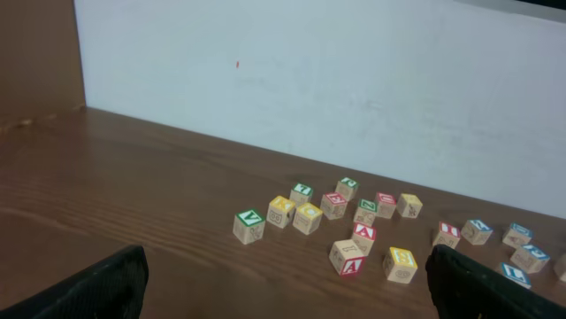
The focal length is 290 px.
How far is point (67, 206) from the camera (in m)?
0.374
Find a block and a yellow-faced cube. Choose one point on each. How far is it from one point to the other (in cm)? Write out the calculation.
Block: pixel (347, 257), depth ≈ 34.6 cm
Yellow-faced cube: pixel (307, 220), depth ≈ 40.6 cm
Offset in the image plane ≈ 5.4 cm
Depth offset = 40.6 - 34.6 = 6.0 cm
Total distance = √(offset in the image plane² + depth offset²) = √(5.4² + 6.0²) = 8.1 cm
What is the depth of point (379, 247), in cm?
42.1
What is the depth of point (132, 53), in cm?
60.7
